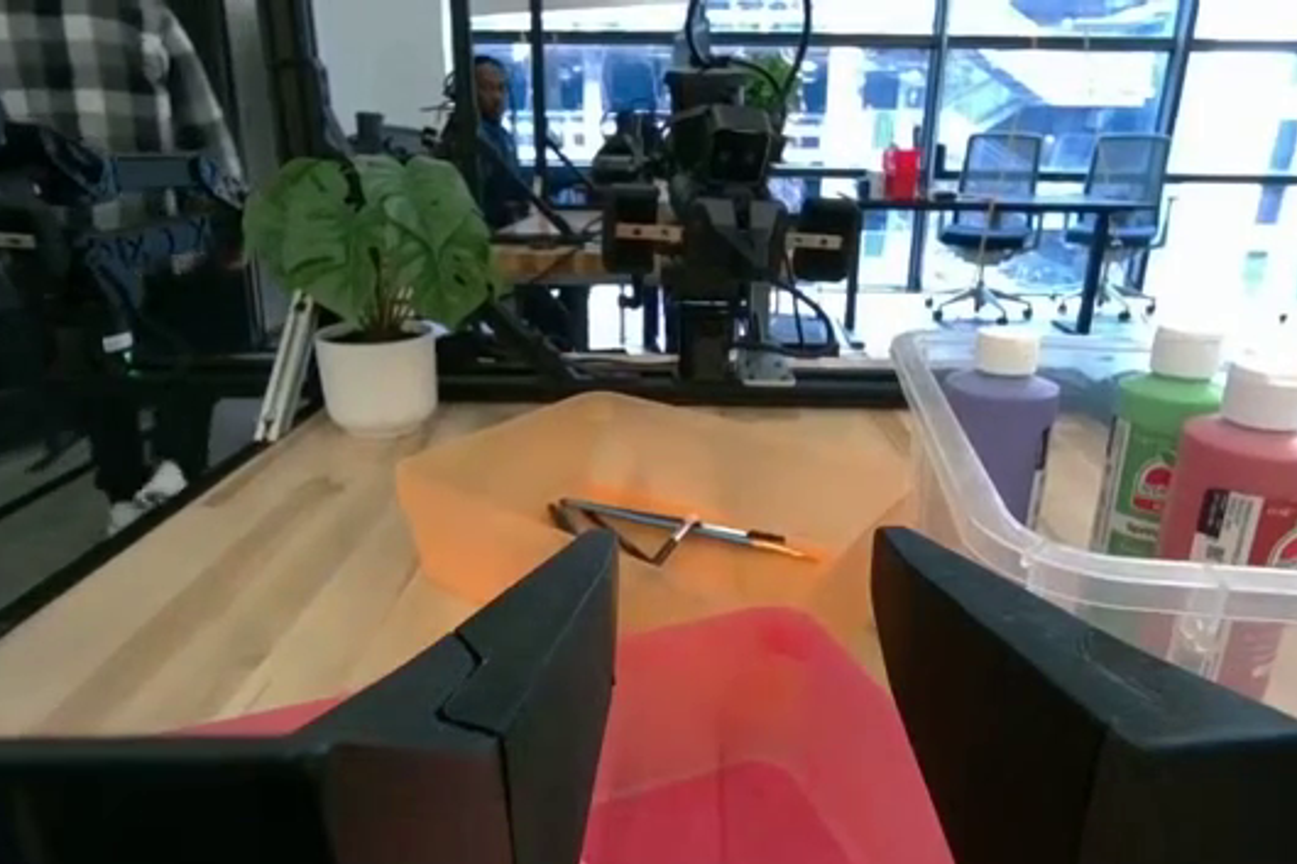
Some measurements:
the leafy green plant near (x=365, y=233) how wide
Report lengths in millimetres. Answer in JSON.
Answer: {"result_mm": 170}
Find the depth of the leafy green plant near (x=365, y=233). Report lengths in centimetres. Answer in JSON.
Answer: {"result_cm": 57.3}
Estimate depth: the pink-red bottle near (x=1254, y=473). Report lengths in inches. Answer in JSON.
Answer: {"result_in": 11.3}
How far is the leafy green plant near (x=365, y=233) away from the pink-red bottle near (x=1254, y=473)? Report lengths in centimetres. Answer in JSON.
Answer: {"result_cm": 54.6}
